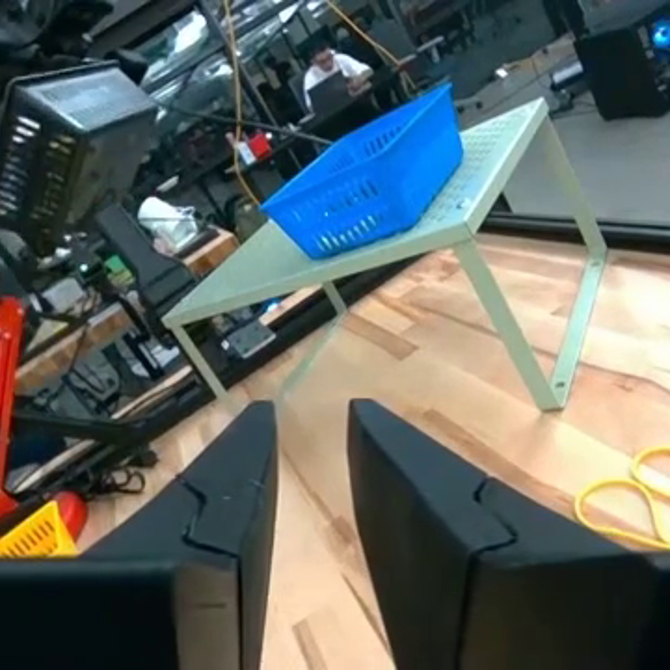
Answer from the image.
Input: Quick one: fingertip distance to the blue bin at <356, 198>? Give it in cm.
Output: ~32.3 centimeters.
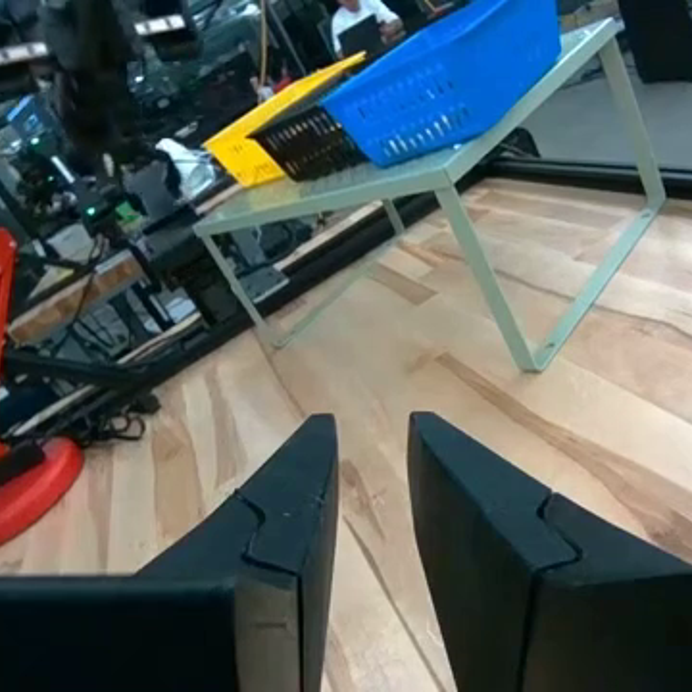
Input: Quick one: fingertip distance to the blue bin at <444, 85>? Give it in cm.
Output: ~34.3 centimeters.
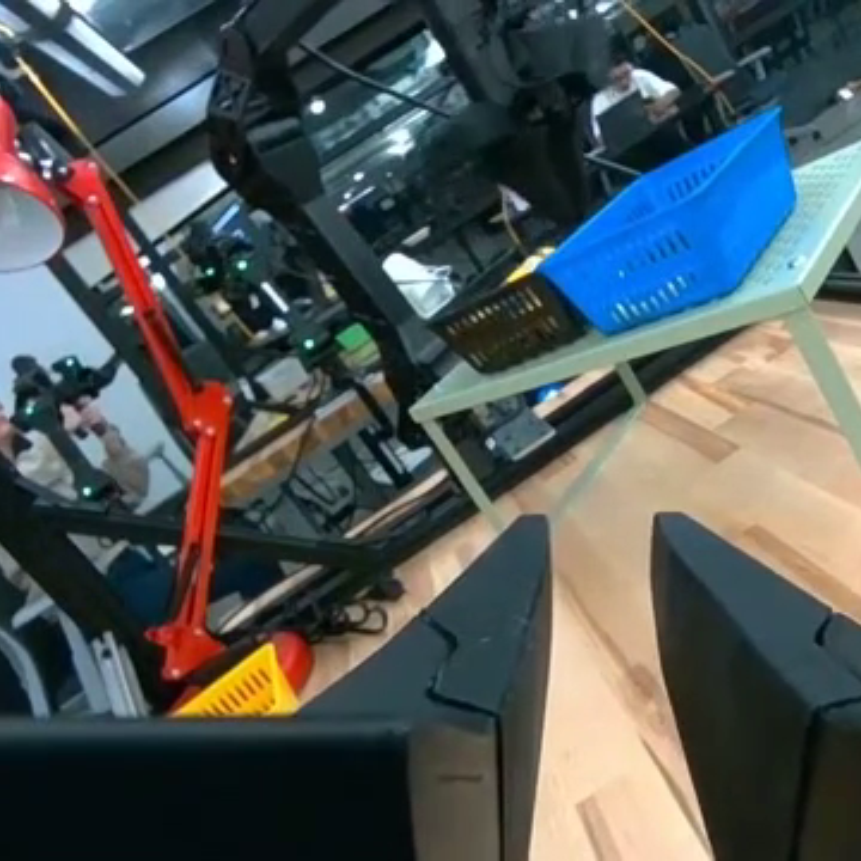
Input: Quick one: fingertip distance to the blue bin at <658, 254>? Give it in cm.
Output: ~32.2 centimeters.
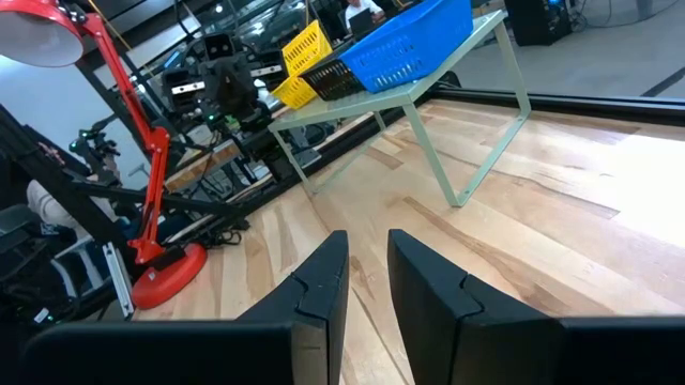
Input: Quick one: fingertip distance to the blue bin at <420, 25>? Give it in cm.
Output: ~33.3 centimeters.
